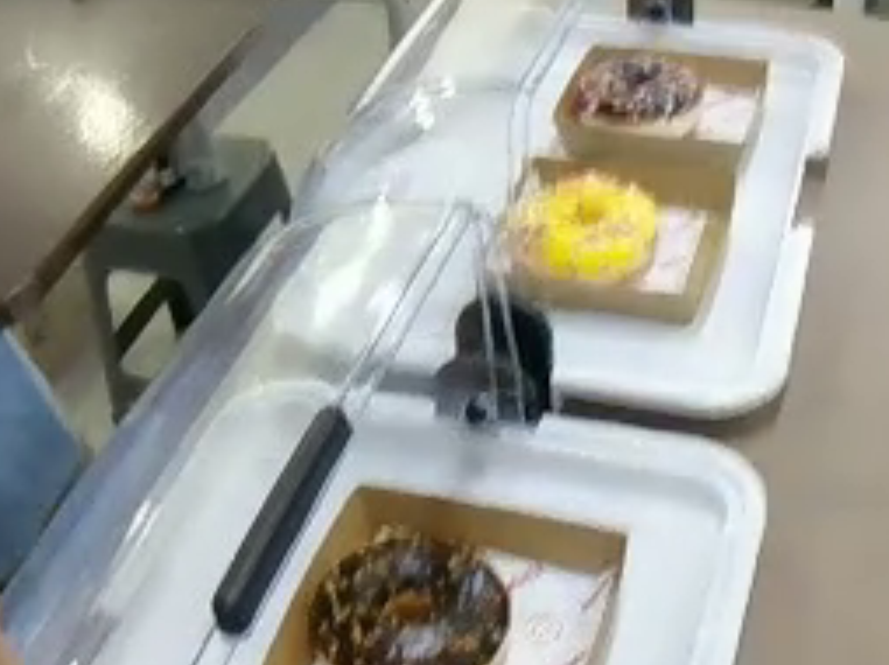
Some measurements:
[request] If the robot picked up the brown box seen at column 687, row 183, which horizontal direction would it need to carry it to reach the chocolate donut seen at column 414, row 614?
a. right
b. left
[reply] b.
[request] Determine whether the chocolate donut seen at column 414, row 614 is down or up from the yellow donut seen at column 586, row 229 in the image.
a. down
b. up
[reply] a.
[request] Would a 2 inches gap between the fingers be too small for the yellow donut seen at column 586, row 229?
a. No
b. Yes
[reply] b.
